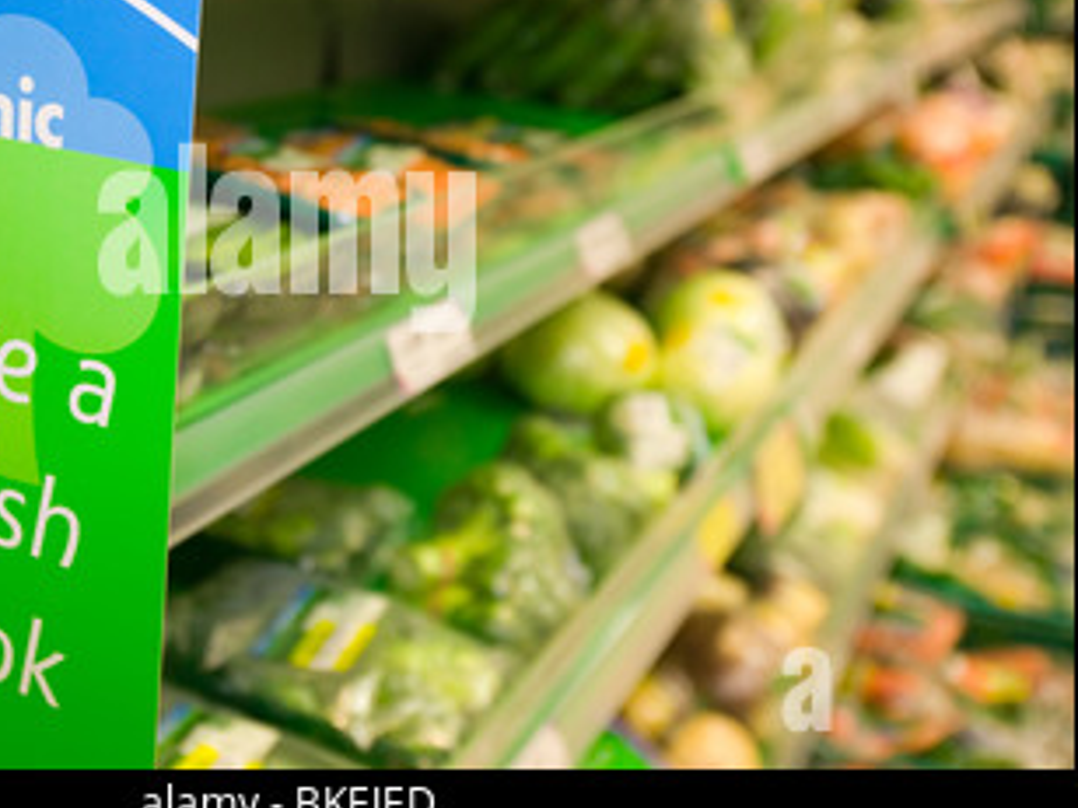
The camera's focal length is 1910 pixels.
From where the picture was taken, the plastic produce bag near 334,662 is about 1.158 metres away.
